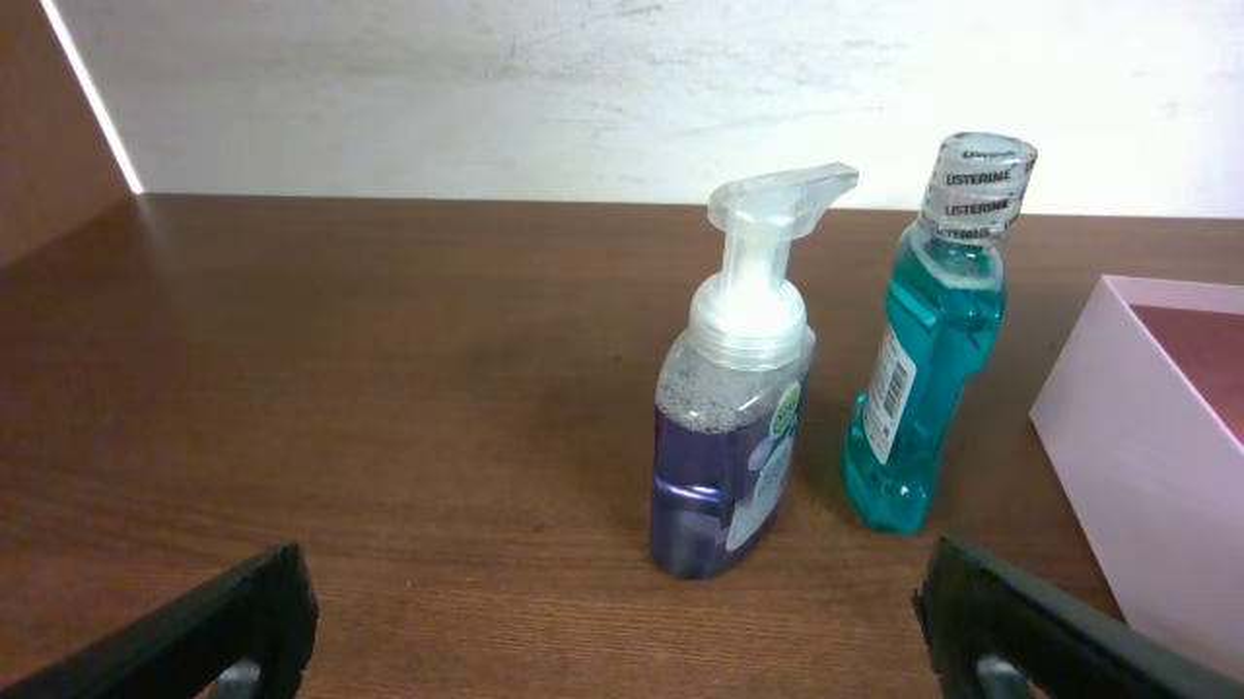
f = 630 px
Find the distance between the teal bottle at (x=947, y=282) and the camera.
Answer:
9.1 in or so.
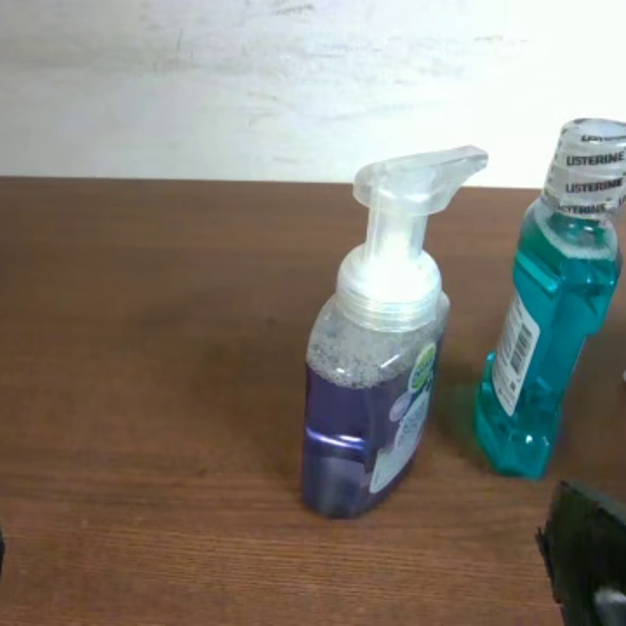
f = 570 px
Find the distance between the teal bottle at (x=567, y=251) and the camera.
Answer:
9.2 in or so.
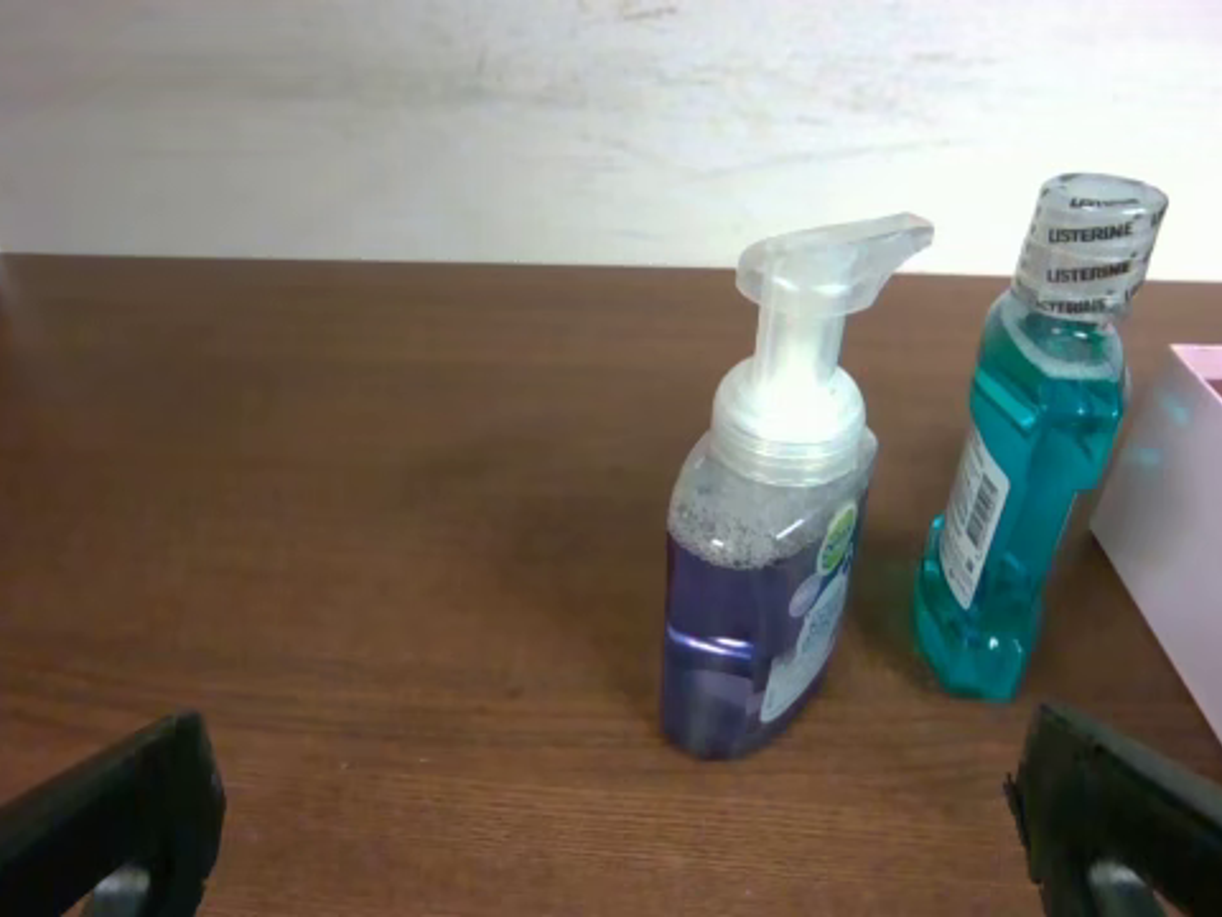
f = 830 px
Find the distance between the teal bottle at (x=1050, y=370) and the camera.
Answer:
9.2 in or so.
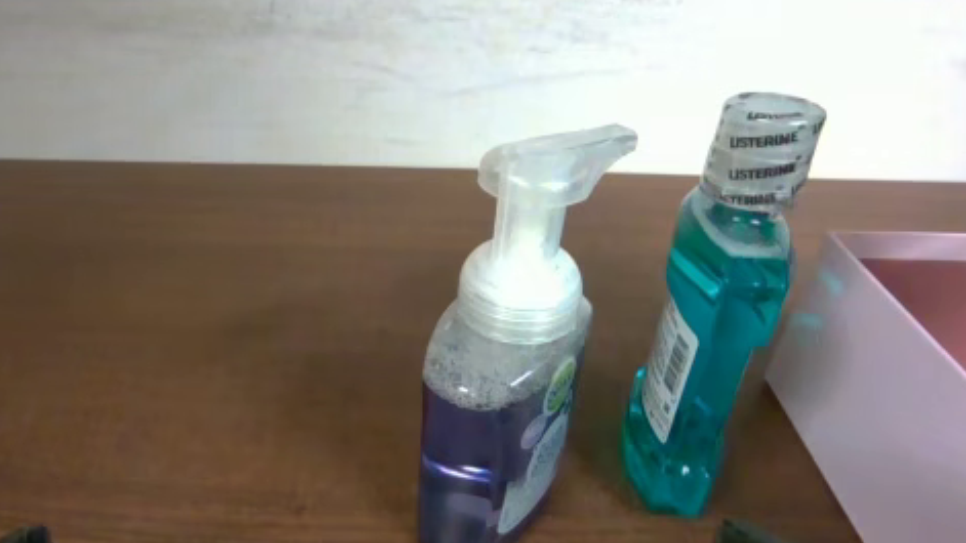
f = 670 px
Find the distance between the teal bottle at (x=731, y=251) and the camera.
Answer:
9.1 in or so.
